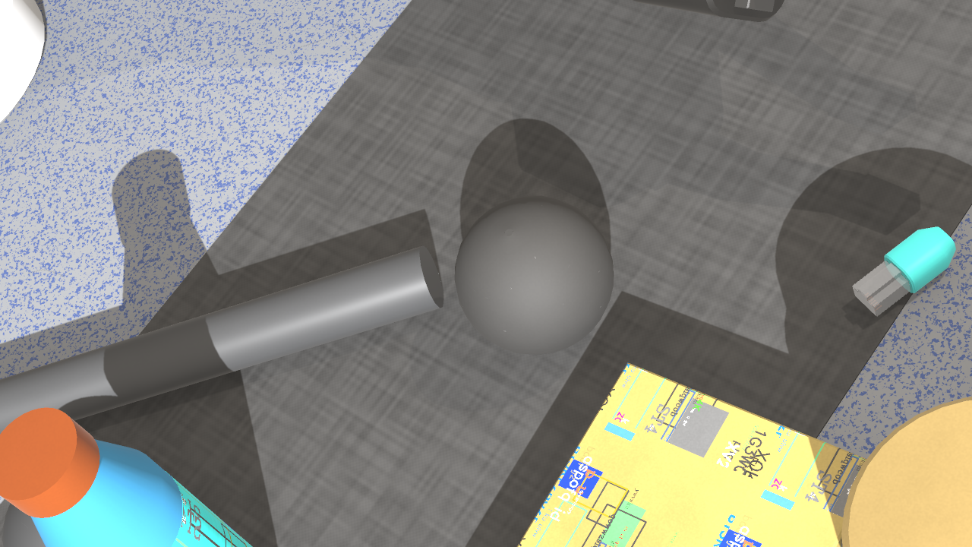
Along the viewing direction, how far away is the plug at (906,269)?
About 553 millimeters.
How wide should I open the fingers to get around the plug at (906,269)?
About 16 millimeters.
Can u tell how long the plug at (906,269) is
About 37 millimeters.
